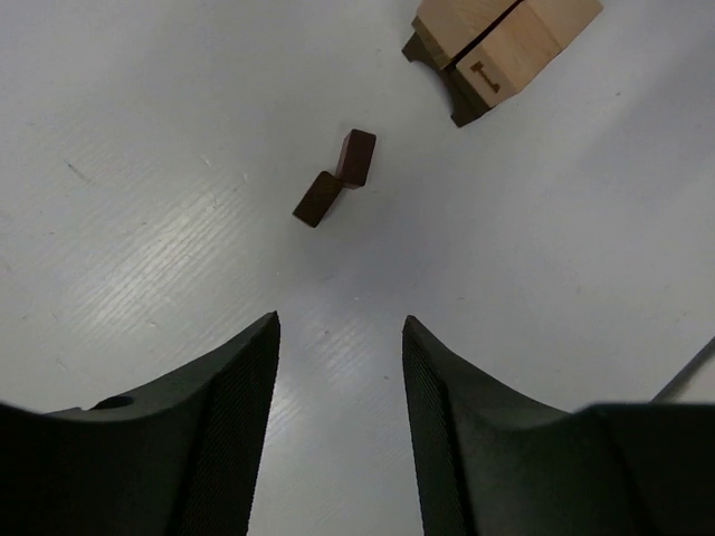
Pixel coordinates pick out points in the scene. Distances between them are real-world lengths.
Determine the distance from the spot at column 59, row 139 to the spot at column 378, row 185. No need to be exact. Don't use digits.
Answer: Seven inches.
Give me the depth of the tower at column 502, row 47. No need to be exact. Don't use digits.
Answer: Eight inches.
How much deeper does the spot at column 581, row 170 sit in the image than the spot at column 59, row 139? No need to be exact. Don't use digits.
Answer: Two inches.
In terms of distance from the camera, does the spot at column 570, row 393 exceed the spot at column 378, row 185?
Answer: Yes.
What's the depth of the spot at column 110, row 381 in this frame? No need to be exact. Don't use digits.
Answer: Ten inches.
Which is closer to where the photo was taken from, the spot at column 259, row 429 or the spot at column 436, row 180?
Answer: The spot at column 259, row 429.
